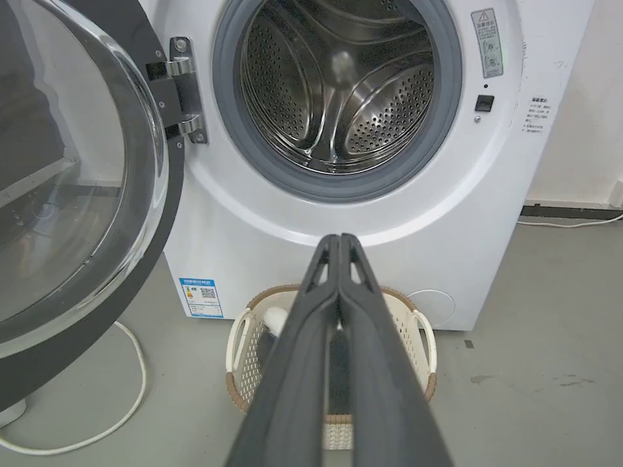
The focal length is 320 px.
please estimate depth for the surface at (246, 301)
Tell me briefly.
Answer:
The surface at (246, 301) is at a depth of 25.8 in.
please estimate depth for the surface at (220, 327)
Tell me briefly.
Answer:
The surface at (220, 327) is at a depth of 28.2 in.
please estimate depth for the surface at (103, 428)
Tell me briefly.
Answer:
The surface at (103, 428) is at a depth of 21.8 in.
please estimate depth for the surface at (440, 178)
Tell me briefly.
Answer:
The surface at (440, 178) is at a depth of 18.7 in.
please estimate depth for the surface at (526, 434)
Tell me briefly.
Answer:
The surface at (526, 434) is at a depth of 19.5 in.
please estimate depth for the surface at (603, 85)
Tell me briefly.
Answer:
The surface at (603, 85) is at a depth of 31.0 in.
